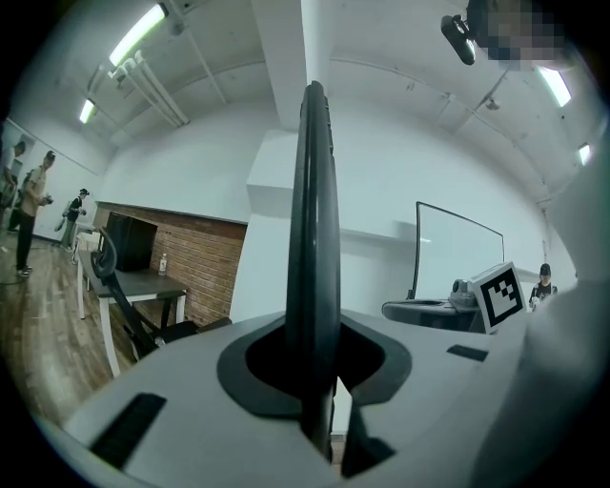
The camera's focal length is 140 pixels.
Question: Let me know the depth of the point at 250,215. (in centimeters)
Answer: Roughly 98.5 cm.

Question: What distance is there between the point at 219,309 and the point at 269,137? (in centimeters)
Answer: ~144.7 cm

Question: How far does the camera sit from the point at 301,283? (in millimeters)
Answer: Looks like 76 mm.

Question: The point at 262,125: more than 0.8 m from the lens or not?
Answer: yes

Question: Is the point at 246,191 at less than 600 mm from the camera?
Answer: no

